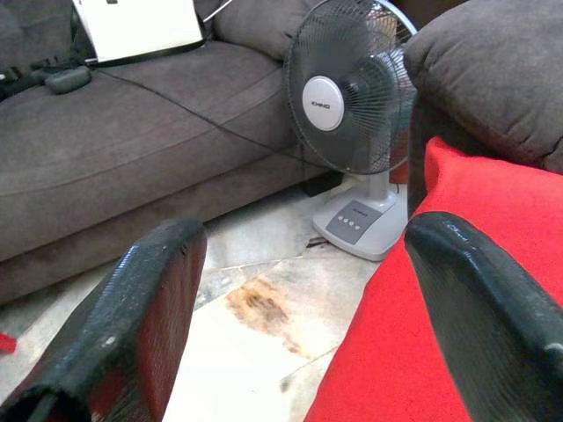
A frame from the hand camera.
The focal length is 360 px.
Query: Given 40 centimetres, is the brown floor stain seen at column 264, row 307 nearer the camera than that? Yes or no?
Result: no
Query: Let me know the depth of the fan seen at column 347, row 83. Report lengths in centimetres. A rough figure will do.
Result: 62
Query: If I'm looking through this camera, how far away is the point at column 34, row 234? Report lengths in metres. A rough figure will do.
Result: 0.72
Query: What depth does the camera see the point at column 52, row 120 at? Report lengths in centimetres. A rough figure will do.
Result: 71
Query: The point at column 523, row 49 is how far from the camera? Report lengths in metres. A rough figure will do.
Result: 0.35
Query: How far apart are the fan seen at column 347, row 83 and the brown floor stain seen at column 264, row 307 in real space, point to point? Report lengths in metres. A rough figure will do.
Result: 0.49
